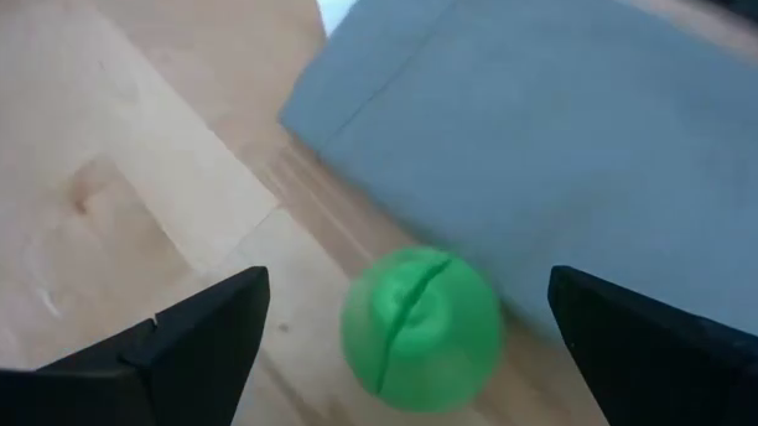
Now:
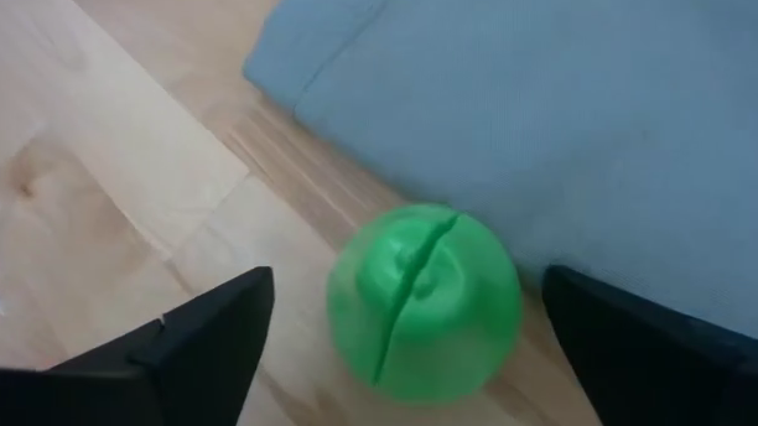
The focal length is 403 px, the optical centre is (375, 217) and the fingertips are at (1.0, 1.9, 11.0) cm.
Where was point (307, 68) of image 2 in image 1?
[335, 119]
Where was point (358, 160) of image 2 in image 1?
[375, 200]
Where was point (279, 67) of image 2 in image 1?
[311, 116]
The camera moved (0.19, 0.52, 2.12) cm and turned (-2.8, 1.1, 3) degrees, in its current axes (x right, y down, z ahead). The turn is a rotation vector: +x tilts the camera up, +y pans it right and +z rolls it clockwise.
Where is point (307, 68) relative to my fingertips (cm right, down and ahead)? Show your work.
Same point in image 1: (335, 119)
Lens distortion: small
Without the rotation = (335, 119) rotated by (2.8, -1.1, -3) degrees = (321, 100)
Shift in y = 100 - 68 = 32 px
Pixels from centre = 100 - 217 = -117 px
Depth = (focal length * move down - pixels from centre * move ahead) / shift = (403 * 0.52 - (-117) * 2.12) / 32 = (209.56 - (-248.04)) / 32 = 457.6 / 32 = 14.3 cm
Right of the camera = (x - centre x) * depth / focal length = (307 - 375) * 14.3 / 403 = -2.4 cm
Down from the camera = (y - centre y) * depth / focal length = (68 - 217) * 14.3 / 403 = -5.3 cm
From the fingertips = (right, down, depth) - fingertips = (-2.4, -5.3, 14.3) - (1.0, 1.9, 11.0) = (-3.4, -7.2, 3.3) cm
Is that point where the fingertips would close? no
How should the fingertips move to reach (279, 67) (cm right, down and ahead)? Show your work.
Same point in image 1: (311, 116)
Lens distortion: small
Without the rotation = (311, 116) rotated by (2.8, -1.1, -3) degrees = (296, 98)
Shift in y = 98 - 67 = 31 px
Pixels from centre = 98 - 217 = -119 px
Depth = (focal length * move down - pixels from centre * move ahead) / shift = (403 * 0.52 - (-119) * 2.12) / 31 = (209.56 - (-252.28)) / 31 = 461.84 / 31 = 14.9 cm
Right of the camera = (x - centre x) * depth / focal length = (279 - 375) * 14.9 / 403 = -3.5 cm
Down from the camera = (y - centre y) * depth / focal length = (67 - 217) * 14.9 / 403 = -5.5 cm
From the fingertips = (right, down, depth) - fingertips = (-3.5, -5.5, 14.9) - (1.0, 1.9, 11.0) = (-4.5, -7.4, 3.9) cm
Is that point where the fingertips would close? no
